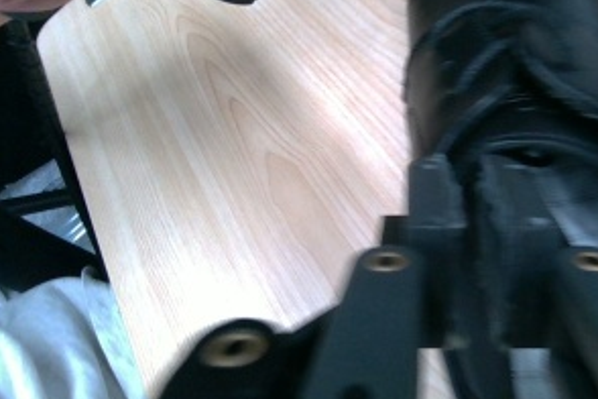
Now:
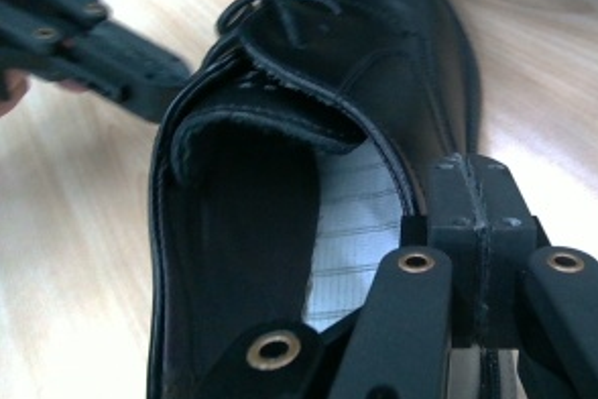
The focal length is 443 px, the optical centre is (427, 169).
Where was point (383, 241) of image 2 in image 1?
hidden
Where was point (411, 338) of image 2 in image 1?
on the gripper
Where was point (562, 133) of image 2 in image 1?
out of view
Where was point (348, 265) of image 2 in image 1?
hidden
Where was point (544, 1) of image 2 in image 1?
out of view
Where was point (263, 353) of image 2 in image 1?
on the gripper
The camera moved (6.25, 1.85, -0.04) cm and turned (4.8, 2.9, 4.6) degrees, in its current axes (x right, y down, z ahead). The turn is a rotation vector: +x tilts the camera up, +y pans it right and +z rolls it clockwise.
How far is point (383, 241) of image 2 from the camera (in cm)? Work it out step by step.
In image 1: hidden, so can't triangulate
Depth by eye: about 18.7 cm
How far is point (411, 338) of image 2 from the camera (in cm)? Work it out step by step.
In image 1: it moves with the camera, so can't triangulate
Depth by eye: about 5.7 cm
